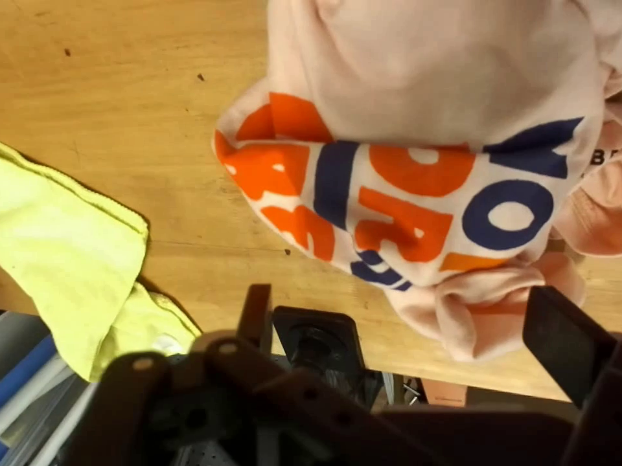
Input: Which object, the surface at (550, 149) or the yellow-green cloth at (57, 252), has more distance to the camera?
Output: The yellow-green cloth at (57, 252) is deeper.
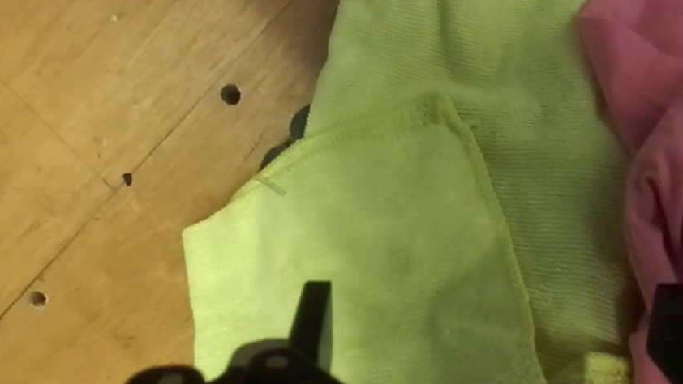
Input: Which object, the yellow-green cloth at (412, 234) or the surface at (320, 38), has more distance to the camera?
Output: The surface at (320, 38) is deeper.
